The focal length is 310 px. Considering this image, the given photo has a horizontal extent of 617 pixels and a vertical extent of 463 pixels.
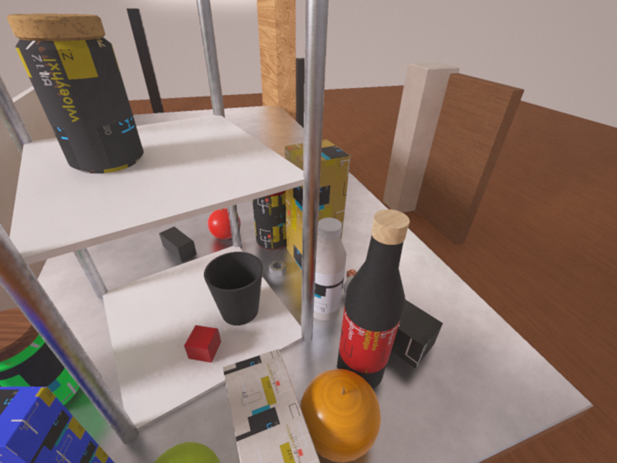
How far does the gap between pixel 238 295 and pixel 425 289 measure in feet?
1.009

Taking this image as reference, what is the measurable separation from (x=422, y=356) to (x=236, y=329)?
25.1cm

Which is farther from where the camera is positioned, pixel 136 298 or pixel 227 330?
pixel 136 298

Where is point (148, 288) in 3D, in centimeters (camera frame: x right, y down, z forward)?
(-25.5, 9.1, 50.1)

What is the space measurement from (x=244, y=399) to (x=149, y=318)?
23.5cm

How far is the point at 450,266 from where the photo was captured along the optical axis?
5.192 ft

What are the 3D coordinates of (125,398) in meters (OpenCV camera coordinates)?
(-0.211, 0.192, 0.362)

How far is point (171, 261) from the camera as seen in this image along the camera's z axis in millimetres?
564

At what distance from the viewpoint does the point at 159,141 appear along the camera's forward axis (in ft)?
1.191

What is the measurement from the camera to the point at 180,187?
275mm

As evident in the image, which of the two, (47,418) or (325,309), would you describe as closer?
(47,418)

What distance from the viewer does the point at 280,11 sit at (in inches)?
47.69

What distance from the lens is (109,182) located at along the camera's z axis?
279 mm

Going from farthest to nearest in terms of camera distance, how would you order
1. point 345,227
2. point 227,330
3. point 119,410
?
point 345,227, point 227,330, point 119,410

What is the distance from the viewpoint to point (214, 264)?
437 millimetres

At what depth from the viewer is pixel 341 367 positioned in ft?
1.255

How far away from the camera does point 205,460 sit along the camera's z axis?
0.273 m

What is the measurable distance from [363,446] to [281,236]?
0.362 metres

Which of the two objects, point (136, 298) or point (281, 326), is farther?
point (136, 298)

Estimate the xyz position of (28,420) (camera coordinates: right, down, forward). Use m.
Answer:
(-0.179, 0.121, 0.201)

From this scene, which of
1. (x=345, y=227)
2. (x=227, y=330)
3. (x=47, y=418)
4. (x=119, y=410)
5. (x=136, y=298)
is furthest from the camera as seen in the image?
(x=345, y=227)

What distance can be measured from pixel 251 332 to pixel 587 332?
1498mm

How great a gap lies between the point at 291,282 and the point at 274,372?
0.218 m
